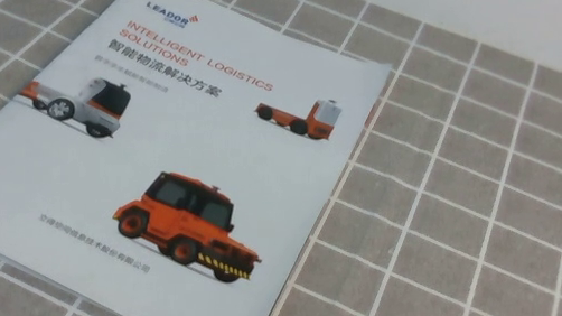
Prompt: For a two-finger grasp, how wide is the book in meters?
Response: 0.215 metres

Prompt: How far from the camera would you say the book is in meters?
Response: 0.430 metres

